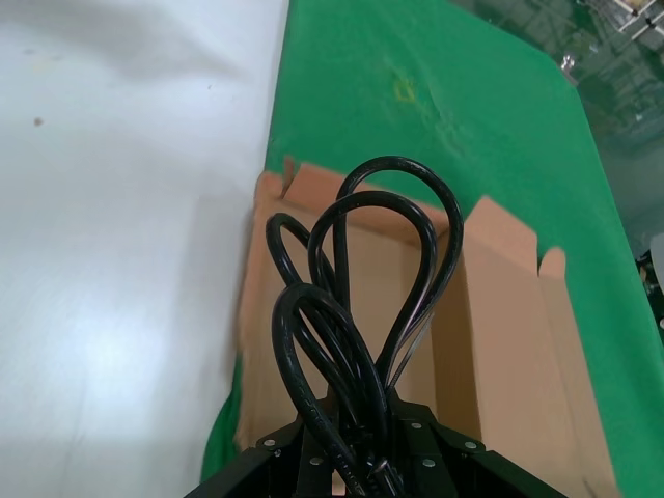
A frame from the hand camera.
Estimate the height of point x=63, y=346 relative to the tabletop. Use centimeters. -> Point x=63, y=346 is 0.0 centimetres above the tabletop.
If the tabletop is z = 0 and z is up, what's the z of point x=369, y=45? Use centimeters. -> Relative to the tabletop, the height of point x=369, y=45 is 0.0 centimetres.
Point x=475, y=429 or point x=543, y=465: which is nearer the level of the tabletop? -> The one that's lower is point x=543, y=465.
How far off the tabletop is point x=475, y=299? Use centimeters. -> Measured up from the tabletop, point x=475, y=299 is at 4.8 centimetres.
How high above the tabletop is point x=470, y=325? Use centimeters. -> Measured up from the tabletop, point x=470, y=325 is at 5.0 centimetres.
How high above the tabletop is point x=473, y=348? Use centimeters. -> Point x=473, y=348 is 4.9 centimetres above the tabletop.
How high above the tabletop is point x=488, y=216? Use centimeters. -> Measured up from the tabletop, point x=488, y=216 is at 5.0 centimetres.
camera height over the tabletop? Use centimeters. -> The lens's height over the tabletop is 33.2 centimetres.
